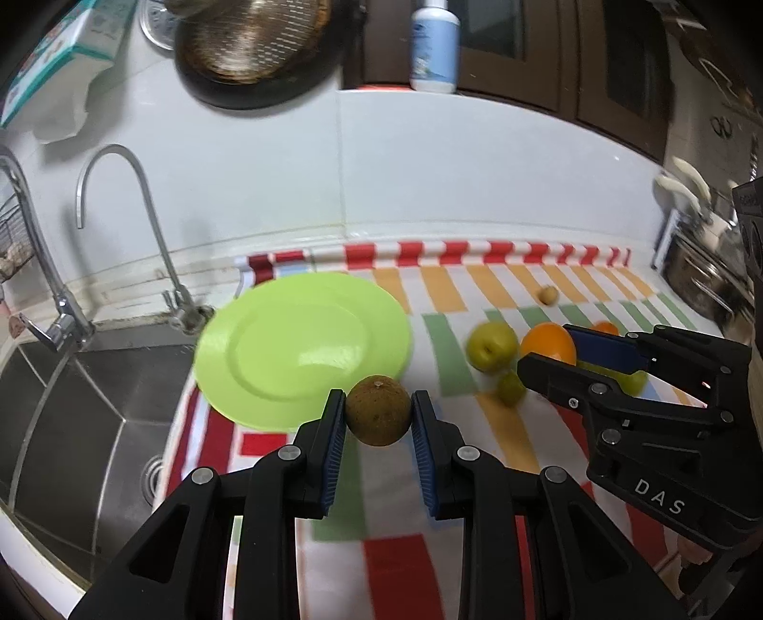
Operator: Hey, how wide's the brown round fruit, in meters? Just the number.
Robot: 0.026
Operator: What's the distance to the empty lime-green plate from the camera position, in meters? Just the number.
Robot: 0.299
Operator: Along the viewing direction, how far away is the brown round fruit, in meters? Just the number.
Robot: 0.106
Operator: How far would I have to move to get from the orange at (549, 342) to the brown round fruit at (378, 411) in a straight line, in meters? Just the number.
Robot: 0.098
